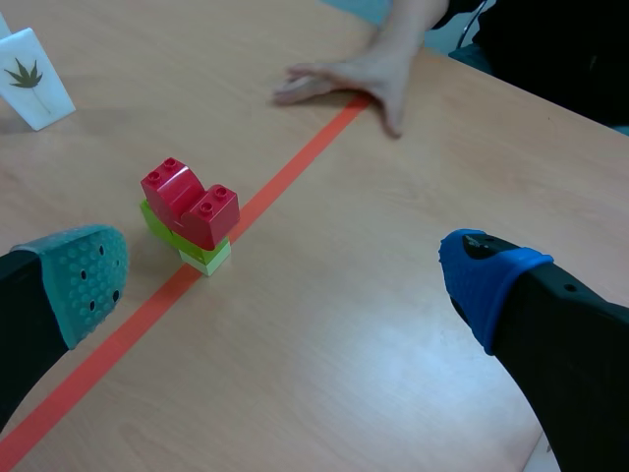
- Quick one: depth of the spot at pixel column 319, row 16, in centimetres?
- 61.5cm.
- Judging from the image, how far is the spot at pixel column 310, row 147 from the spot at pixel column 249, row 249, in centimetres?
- 15.4cm.
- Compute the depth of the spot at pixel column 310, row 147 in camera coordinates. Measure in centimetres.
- 45.3cm.
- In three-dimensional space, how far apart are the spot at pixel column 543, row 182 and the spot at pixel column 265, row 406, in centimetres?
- 40.5cm.
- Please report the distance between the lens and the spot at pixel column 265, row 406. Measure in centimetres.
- 29.7cm.
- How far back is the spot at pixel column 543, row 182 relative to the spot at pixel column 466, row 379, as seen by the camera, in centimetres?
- 13.8cm.
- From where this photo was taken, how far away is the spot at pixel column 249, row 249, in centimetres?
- 37.1cm.
